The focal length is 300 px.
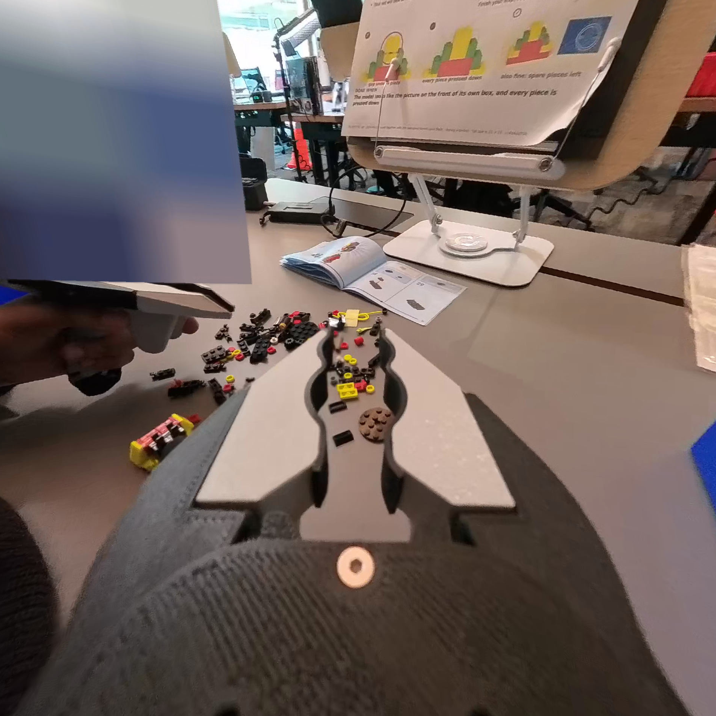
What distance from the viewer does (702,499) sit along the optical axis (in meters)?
0.20

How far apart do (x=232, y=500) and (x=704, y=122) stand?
1849 millimetres

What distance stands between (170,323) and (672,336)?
472mm

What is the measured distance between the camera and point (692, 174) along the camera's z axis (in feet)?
9.03

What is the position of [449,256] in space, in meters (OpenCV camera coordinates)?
(0.138, -0.154, 0.460)

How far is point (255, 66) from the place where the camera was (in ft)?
14.32

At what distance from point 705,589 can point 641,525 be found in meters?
0.03

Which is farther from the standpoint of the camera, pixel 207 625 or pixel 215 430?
pixel 215 430

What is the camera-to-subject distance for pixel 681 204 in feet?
7.67

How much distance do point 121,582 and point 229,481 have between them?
0.02m

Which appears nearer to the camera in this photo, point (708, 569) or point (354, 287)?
point (708, 569)

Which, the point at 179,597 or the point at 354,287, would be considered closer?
the point at 179,597

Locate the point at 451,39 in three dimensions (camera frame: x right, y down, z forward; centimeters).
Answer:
(9.7, -33.1, 31.6)

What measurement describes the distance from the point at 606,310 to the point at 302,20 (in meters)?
2.30

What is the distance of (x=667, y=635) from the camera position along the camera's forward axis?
0.502ft

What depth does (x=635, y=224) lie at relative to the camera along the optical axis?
7.030 ft

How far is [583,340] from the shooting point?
0.31 meters

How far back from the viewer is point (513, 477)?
0.07 metres

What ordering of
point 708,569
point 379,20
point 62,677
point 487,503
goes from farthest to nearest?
point 379,20 > point 708,569 > point 487,503 > point 62,677

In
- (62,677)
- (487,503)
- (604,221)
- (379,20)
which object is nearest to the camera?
(62,677)

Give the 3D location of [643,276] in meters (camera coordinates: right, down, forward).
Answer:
(0.367, -0.105, 0.392)

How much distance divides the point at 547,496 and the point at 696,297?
0.46 m

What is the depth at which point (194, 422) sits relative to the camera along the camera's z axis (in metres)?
0.27
